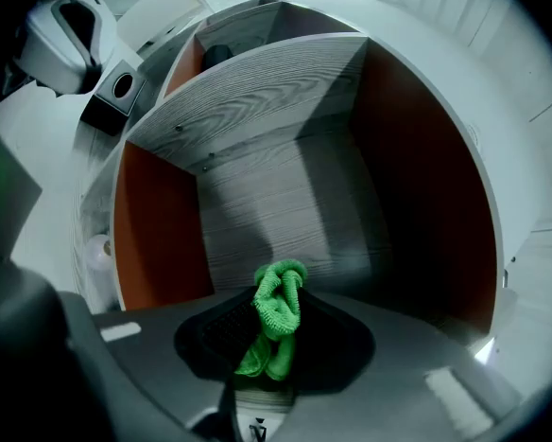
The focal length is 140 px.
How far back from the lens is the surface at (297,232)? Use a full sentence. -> From the viewpoint of this photo, the surface at (297,232) is 18.5 cm away.
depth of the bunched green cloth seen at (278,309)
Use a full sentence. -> The depth of the bunched green cloth seen at (278,309) is 7.9 cm.
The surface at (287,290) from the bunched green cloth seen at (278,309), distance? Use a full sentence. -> From the surface at (287,290) to the bunched green cloth seen at (278,309) it is 1.3 cm.
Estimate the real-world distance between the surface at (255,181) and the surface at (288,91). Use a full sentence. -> In the real scene, the surface at (255,181) and the surface at (288,91) are separated by 12.5 cm, point to point.
